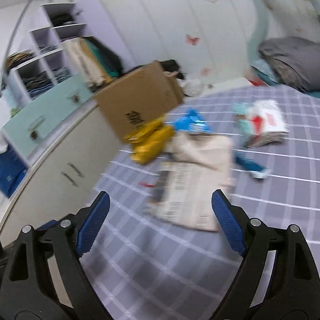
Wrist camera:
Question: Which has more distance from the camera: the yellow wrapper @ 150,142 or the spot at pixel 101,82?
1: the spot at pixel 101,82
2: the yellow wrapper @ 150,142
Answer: 1

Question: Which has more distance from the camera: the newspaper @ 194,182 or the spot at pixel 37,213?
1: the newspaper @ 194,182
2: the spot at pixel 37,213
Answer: 2

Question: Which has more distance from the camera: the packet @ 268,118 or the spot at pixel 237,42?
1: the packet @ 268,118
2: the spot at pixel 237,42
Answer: 2

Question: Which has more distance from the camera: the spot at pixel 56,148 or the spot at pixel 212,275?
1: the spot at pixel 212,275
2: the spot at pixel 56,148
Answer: 2

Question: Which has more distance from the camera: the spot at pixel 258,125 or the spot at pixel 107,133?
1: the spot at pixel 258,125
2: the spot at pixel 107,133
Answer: 2

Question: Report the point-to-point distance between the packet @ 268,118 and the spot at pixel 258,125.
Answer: 2.1 centimeters

